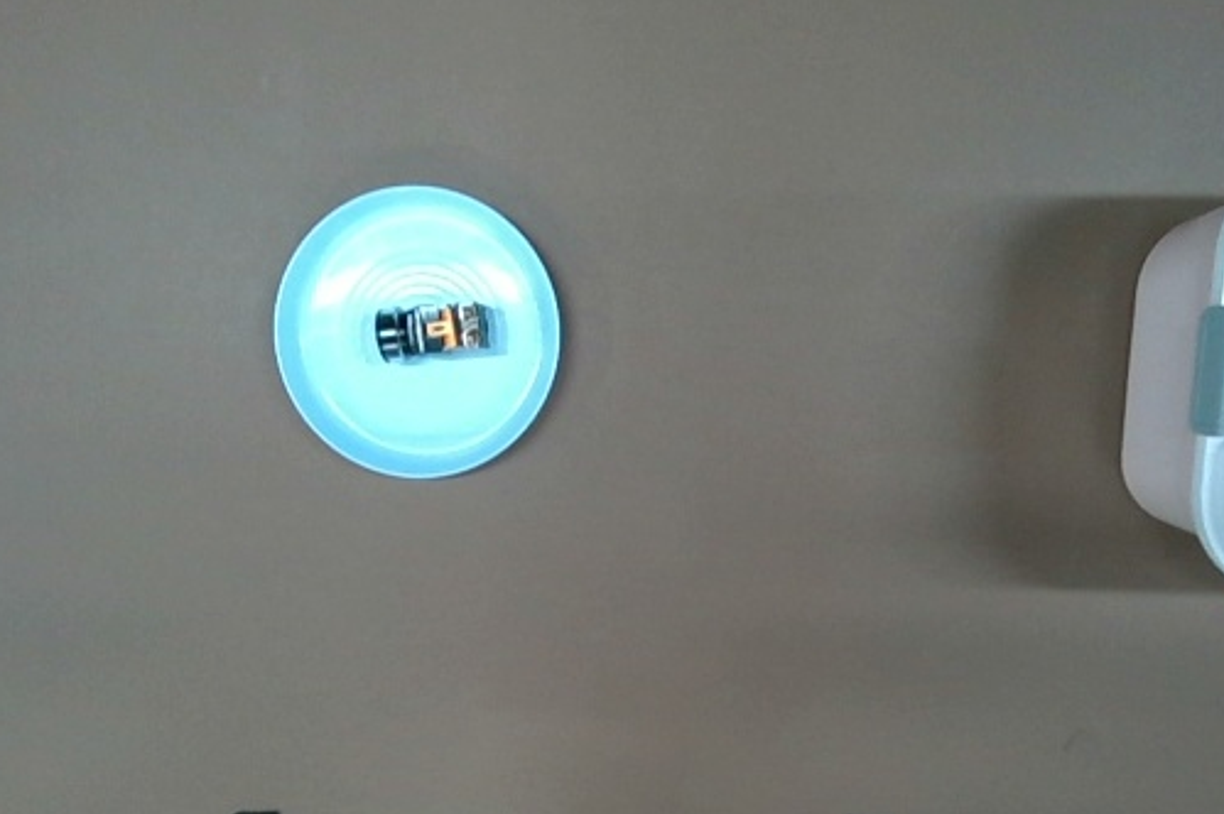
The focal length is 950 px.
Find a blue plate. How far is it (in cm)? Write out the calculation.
Position in the image: (405, 243)
Edge pixels: (416, 187), (416, 476)
Size in the image = 476 - 187 = 289 px
Real size ≈ 18.5 cm
Distance from the camera = focal length * real size / size in the image = 950 * 18.5 / 289 = 60.8 cm
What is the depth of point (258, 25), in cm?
60.2
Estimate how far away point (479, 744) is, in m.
0.670
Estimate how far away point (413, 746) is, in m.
0.671
